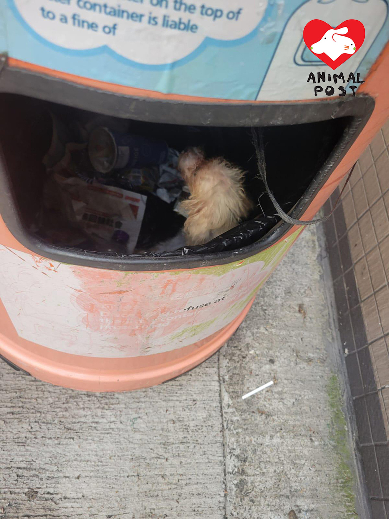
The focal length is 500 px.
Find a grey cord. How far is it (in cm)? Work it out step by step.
Position in the image: (264, 178)
Endpoints: (251, 128), (322, 221)
Span in the image = sqrt((322 - 251)^2 + (221 - 128)^2) = 117 px
Real span: about 17.0 cm
Distance from the camera = focal length * real span / span in the image = 500 * 17.0 / 117 = 72.6 cm
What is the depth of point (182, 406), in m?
1.040
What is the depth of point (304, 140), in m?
0.804
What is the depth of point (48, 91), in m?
0.516
